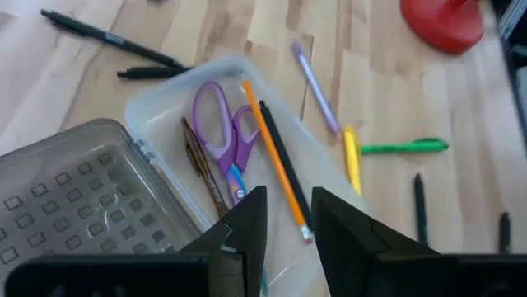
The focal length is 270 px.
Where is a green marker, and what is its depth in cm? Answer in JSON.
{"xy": [425, 144], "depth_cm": 33.9}
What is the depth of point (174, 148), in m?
0.255
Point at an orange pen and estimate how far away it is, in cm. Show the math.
Pixel: (277, 162)
Edges: (244, 82), (310, 243)
Size in the image = sqrt((310 - 244)**2 + (243 - 82)**2) = 174 px
Physical size ~ 18.0 cm
Depth = focal length * physical size / size in the image = 270 * 18.0 / 174 = 27.9 cm
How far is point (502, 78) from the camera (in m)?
0.459
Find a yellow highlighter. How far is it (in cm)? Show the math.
Pixel: (352, 145)
Edges: (349, 126), (358, 193)
Size in the image = sqrt((358 - 349)**2 + (193 - 126)**2) = 68 px
Physical size ~ 8.1 cm
Depth = focal length * physical size / size in the image = 270 * 8.1 / 68 = 32.2 cm
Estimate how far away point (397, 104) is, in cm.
36.6
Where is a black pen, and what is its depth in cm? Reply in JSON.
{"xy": [64, 23], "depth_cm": 26.5}
